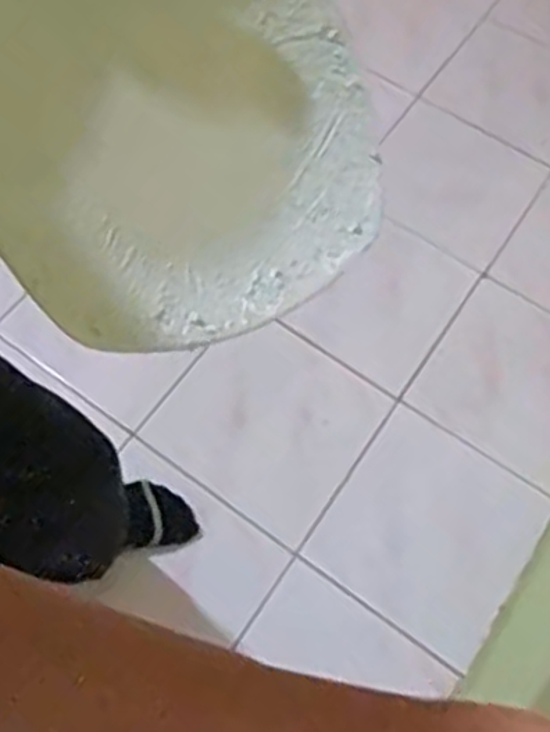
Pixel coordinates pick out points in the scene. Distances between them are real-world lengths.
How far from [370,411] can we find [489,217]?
0.47m

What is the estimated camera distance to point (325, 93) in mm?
493

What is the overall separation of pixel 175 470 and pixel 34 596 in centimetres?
99.9

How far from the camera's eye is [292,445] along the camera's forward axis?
4.674 ft

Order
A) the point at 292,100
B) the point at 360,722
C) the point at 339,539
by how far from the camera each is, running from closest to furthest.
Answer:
the point at 360,722 → the point at 292,100 → the point at 339,539

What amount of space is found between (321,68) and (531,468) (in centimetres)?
104.6

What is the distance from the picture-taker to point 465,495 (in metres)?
1.37

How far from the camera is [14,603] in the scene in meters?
0.35

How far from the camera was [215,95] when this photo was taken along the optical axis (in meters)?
0.47

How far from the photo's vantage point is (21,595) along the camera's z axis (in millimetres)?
356

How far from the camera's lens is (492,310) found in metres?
1.56

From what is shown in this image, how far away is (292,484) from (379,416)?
0.18 m

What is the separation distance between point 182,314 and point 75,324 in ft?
0.20

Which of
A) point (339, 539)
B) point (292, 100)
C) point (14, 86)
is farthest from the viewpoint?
point (339, 539)

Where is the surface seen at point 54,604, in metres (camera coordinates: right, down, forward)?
(-0.087, 0.093, 0.357)

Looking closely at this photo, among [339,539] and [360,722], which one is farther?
[339,539]

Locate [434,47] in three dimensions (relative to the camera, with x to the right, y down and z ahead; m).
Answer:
(0.318, -0.632, 1.709)

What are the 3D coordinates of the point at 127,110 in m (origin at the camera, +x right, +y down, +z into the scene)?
(-0.077, -0.132, 0.442)

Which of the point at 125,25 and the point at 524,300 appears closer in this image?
the point at 125,25

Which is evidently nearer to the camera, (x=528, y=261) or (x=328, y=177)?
(x=328, y=177)

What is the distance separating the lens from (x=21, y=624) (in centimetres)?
35.1

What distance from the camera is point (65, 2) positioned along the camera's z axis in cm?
41.1

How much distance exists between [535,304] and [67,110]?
1274 millimetres
